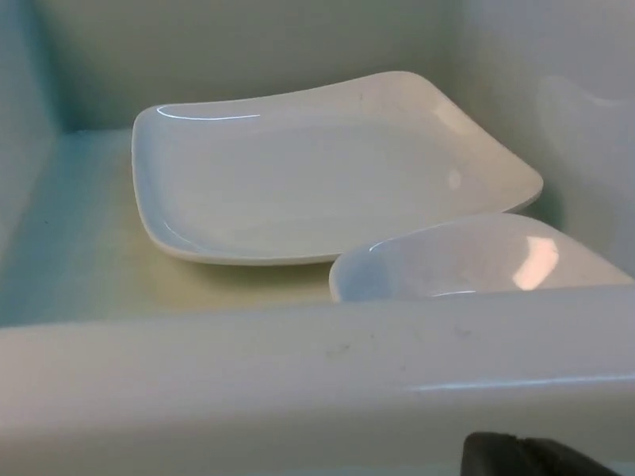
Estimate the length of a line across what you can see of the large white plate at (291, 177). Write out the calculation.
Physical span ≈ 24.0 cm
Edge pixels: (137, 199), (501, 145)
Span in the image = sqrt((501 - 137)^2 + (199 - 145)^2) = 368 px
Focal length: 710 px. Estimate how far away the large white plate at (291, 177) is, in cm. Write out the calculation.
Depth = focal length * physical span / span in the image = 710 * 24.0 / 368 = 46.3 cm
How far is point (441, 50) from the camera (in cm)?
56.1
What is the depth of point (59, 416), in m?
0.13
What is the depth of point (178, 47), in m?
0.56
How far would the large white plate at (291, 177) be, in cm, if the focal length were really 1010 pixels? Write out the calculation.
Depth = focal length * physical span / span in the image = 1010 * 24.0 / 368 = 65.9 cm
